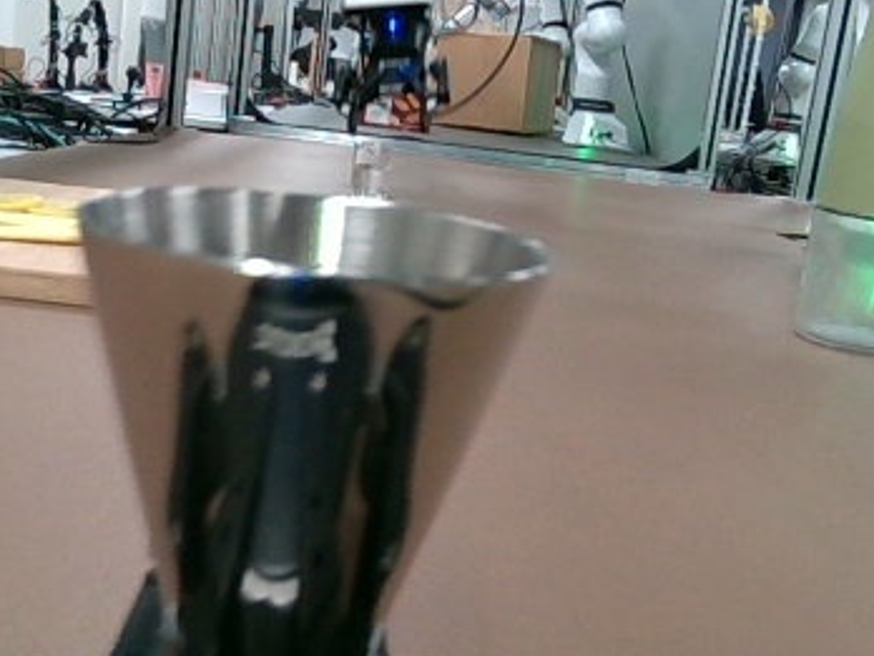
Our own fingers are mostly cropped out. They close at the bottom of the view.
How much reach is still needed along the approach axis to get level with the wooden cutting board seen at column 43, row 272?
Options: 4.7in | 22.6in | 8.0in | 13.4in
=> 13.4in
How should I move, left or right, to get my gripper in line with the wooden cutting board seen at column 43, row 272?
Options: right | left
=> left
